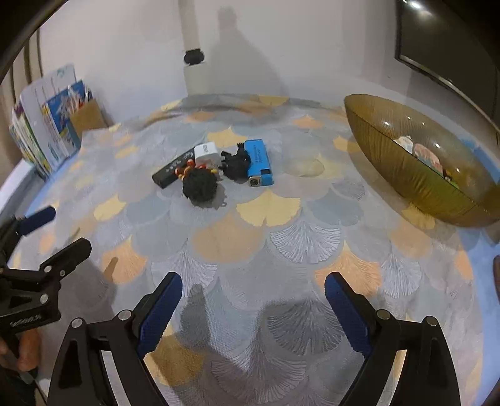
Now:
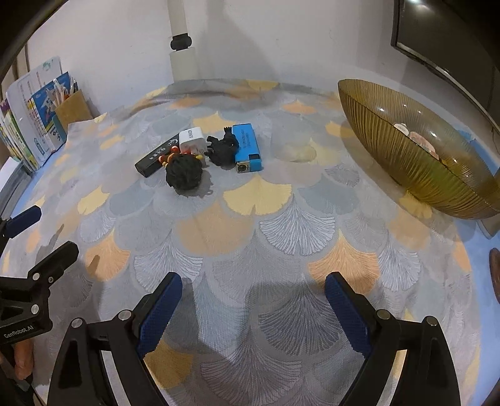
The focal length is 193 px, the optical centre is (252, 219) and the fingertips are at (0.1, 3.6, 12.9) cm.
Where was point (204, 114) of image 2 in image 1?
[218, 129]
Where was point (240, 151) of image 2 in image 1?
[252, 167]
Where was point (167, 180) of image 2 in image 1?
[183, 192]
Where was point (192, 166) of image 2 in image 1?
[207, 180]
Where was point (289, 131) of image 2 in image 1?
[298, 147]
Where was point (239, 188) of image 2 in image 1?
[251, 201]
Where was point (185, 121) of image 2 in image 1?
[199, 134]
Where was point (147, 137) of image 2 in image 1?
[163, 149]
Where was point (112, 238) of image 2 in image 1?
[129, 244]
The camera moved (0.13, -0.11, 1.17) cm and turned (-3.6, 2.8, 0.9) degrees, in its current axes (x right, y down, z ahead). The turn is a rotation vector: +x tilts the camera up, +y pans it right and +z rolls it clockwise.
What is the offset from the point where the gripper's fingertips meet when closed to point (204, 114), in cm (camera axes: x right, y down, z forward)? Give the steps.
Match in image 1: (218, 129)
Lens distortion: too large to triangulate
Depth by eye ≈ 24.1 cm
Right of the camera ≈ -6.8 cm
Down from the camera ≈ -15.1 cm
From the fingertips = (right, down, depth) - fingertips = (-6.8, -15.1, 24.1) - (0.1, 3.6, 12.9) = (-6.9, -18.7, 11.2) cm
Is that point where the fingertips would close? no
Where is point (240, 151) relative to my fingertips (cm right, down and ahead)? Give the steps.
Match in image 1: (252, 167)
Lens distortion: small
Without the rotation = (252, 167) rotated by (3.6, -2.8, -0.9) degrees = (242, 154)
Shift in y = 154 - 151 = 3 px, too small to triangulate
Depth by eye ≈ 17.8 cm
Right of the camera ≈ -1.1 cm
Down from the camera ≈ -6.6 cm
From the fingertips = (right, down, depth) - fingertips = (-1.1, -6.6, 17.8) - (0.1, 3.6, 12.9) = (-1.2, -10.2, 4.9) cm
Is that point where the fingertips would close? no
